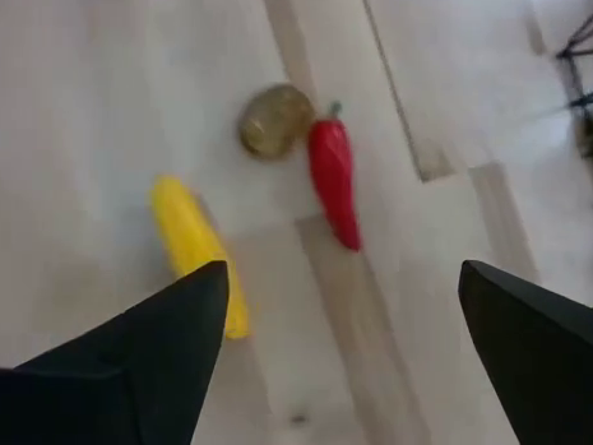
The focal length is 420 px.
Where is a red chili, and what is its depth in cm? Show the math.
Pixel: (334, 177)
Endpoints: (326, 117), (339, 243)
Span in pixels = √((339 − 326)² + (243 − 117)²) = 127 px
Physical span ≈ 5.0 cm
Depth = focal length × physical span ÷ span in pixels = 420 × 5.0 ÷ 127 = 16.5 cm
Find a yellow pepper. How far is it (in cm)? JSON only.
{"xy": [197, 253], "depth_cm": 14.5}
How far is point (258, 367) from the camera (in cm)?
15.9
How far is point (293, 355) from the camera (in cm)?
16.2
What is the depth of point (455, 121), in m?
0.188
